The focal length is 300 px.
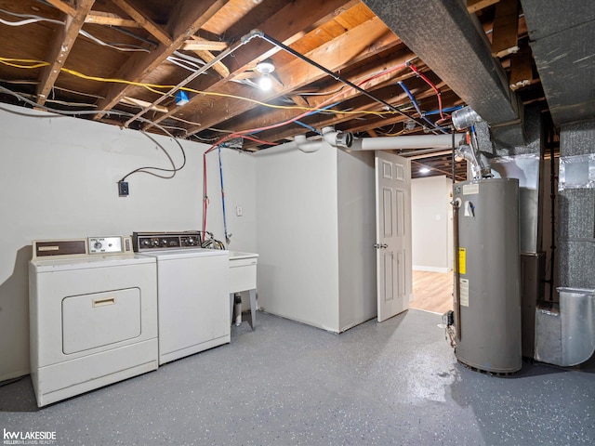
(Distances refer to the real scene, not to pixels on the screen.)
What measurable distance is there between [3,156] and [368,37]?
270 cm

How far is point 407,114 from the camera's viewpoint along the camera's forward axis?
2586 mm

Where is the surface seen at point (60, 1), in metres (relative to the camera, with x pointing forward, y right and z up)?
(1.26, -0.99, 0.93)

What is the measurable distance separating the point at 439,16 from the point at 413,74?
821 millimetres

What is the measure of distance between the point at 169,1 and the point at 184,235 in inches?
82.6

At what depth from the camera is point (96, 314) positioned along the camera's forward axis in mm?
2090

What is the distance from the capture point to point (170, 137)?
3.17 metres

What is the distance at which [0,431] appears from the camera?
170 centimetres

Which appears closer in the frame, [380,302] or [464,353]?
[464,353]

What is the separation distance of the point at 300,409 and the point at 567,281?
226cm

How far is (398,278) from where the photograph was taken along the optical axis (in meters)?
3.68

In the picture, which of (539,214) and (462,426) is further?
(539,214)

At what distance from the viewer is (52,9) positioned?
150 centimetres

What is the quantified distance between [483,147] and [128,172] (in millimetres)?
3283

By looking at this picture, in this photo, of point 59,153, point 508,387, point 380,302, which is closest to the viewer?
point 508,387

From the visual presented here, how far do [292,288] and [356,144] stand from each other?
1778mm

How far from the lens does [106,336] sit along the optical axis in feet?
6.98

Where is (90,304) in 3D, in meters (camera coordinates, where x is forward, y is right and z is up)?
(2.07, -1.43, -0.56)

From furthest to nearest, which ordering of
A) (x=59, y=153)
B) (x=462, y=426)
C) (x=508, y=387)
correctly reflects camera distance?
(x=59, y=153) > (x=508, y=387) > (x=462, y=426)

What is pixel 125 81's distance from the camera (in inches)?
77.9

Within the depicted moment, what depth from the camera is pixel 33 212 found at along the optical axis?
2.35m

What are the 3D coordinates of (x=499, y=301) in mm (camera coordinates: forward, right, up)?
(2227, 1501, -583)

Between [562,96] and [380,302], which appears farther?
[380,302]
